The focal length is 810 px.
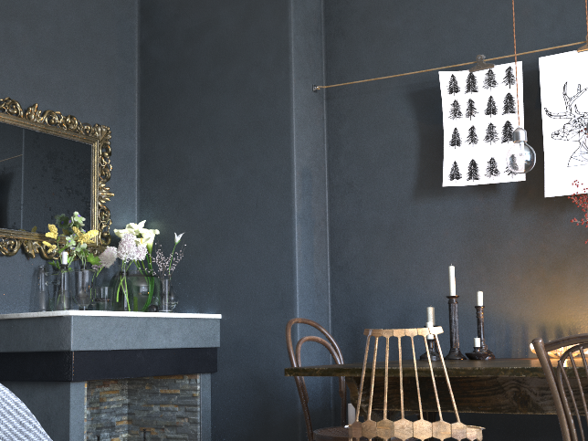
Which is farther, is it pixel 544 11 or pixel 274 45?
pixel 274 45

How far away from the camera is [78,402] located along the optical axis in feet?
11.5

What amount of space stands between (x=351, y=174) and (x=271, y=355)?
103cm

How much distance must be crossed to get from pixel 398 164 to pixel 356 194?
279 millimetres

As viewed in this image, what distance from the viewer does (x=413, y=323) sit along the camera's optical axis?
3.96 metres

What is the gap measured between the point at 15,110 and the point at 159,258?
3.63 feet

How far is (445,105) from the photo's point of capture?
3883mm

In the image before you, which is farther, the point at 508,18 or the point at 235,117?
the point at 235,117

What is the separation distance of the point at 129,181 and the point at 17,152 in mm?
767

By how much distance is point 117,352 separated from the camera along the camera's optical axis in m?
3.67

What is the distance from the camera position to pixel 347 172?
427 cm

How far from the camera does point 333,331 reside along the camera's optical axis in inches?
166

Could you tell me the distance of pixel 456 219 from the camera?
3.90 m

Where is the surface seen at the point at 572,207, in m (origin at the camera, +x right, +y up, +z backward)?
(1.24, 0.06, -3.59)

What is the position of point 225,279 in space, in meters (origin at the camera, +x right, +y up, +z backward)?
(-0.36, -0.31, -4.27)

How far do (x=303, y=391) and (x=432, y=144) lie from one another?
1.46 meters

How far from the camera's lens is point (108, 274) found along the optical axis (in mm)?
4454

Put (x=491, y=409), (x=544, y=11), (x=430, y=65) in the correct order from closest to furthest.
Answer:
(x=491, y=409), (x=544, y=11), (x=430, y=65)

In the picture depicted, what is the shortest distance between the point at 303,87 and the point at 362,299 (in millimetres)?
1147

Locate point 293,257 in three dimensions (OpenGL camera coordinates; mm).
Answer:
(-2, -183, -4039)

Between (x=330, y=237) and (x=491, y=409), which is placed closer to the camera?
(x=491, y=409)

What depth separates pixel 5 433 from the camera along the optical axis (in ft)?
5.07

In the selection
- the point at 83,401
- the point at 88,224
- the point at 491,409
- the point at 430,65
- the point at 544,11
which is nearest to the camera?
the point at 491,409
